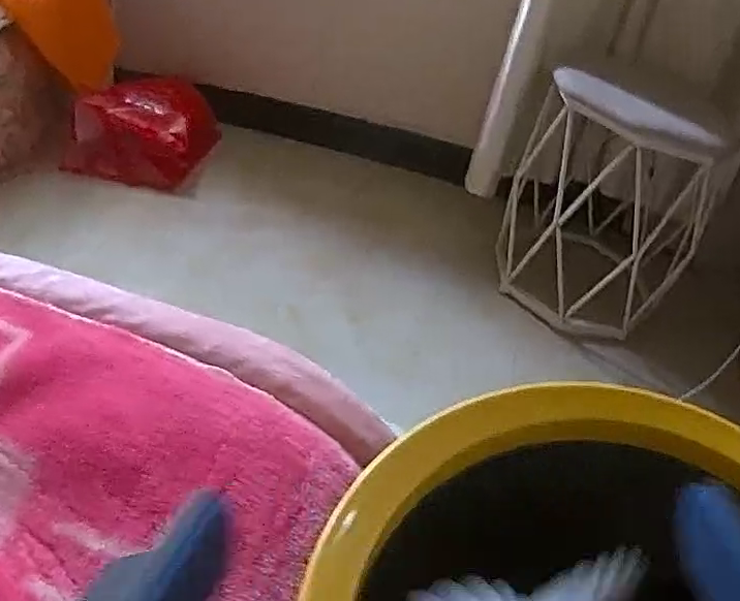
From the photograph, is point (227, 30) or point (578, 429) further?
point (227, 30)

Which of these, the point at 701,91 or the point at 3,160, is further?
the point at 3,160

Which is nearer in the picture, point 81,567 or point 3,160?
point 81,567

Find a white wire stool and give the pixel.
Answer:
[612,214]

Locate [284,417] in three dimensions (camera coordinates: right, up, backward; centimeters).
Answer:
(-4.0, -5.3, -28.8)

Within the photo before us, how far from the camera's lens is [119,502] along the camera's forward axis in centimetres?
23.2

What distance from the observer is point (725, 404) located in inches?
40.76

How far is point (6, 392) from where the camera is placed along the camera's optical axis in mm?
258

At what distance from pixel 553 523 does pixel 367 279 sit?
91.1 centimetres

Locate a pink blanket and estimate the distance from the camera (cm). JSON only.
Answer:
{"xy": [69, 420], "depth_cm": 25.3}

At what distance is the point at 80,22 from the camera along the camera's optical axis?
1.220 m

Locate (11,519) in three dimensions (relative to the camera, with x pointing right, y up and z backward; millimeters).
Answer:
(-149, -85, -219)

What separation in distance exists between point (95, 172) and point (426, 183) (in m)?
0.765

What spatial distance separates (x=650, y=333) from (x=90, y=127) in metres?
1.272

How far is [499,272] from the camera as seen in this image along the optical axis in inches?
49.05

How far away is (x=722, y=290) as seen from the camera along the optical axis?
51.97 inches

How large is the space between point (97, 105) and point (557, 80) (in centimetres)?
97.0

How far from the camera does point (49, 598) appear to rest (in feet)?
0.643

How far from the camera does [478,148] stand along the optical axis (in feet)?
3.778
